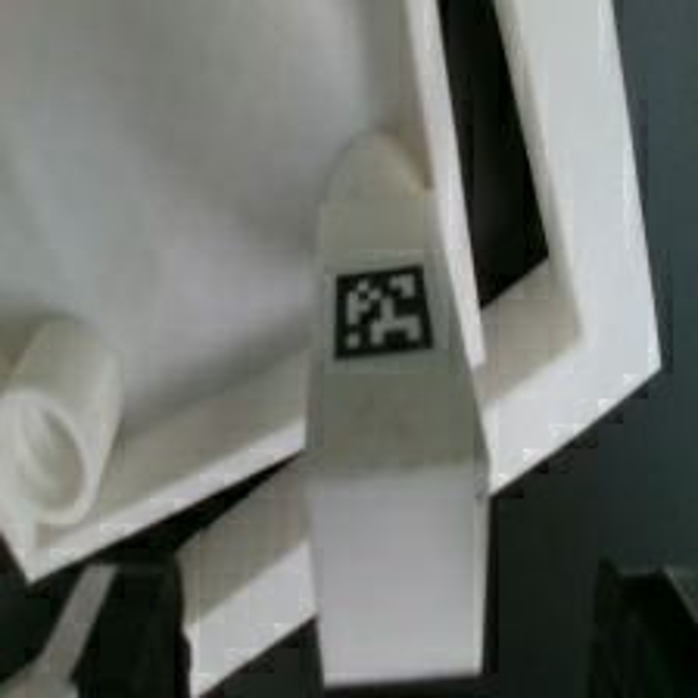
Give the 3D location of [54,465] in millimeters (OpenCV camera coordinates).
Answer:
(-105, 24, 173)

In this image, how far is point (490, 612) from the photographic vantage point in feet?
0.75

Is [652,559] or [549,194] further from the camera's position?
[652,559]

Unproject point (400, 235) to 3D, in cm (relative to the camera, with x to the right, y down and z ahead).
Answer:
(1.2, -1.5, 12.4)

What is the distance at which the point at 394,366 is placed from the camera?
0.10 meters

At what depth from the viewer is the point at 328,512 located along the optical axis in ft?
0.27

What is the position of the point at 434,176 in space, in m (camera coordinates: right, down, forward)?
(0.022, -0.026, 0.135)

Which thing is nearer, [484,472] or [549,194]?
[484,472]

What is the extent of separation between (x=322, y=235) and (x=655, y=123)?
11.0 centimetres

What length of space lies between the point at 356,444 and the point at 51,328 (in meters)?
0.13

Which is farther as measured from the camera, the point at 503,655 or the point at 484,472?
the point at 503,655

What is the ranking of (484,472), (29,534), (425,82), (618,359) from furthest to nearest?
(29,534)
(618,359)
(425,82)
(484,472)

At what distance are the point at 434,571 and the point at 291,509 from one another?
106mm

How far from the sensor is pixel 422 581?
87 mm

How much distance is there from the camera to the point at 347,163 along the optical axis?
0.503 ft

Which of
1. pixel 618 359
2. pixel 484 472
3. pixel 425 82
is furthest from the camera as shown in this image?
pixel 618 359

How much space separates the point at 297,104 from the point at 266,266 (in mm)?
34

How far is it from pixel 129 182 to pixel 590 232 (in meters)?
0.14

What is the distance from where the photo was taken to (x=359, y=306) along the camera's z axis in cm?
10.8

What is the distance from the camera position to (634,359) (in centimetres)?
14.9

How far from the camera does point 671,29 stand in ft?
0.48

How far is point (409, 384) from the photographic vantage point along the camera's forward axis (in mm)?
92

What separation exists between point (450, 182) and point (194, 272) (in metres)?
0.09
